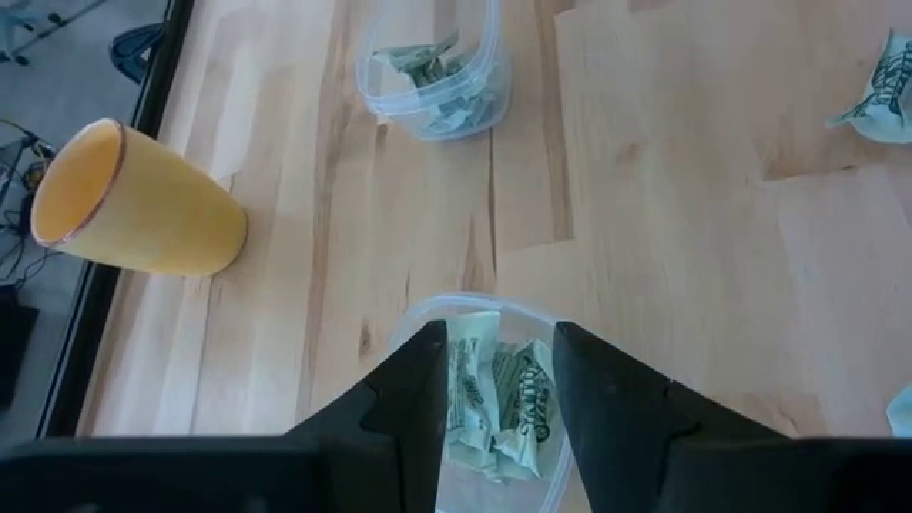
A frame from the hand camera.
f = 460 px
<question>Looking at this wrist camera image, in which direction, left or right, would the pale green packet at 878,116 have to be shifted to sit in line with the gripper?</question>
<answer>left</answer>
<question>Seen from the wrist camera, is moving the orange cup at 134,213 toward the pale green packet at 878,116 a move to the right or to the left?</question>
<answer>right</answer>
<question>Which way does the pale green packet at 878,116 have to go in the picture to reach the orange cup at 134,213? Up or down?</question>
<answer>down</answer>
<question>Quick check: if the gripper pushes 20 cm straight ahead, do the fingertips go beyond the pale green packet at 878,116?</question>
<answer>yes</answer>
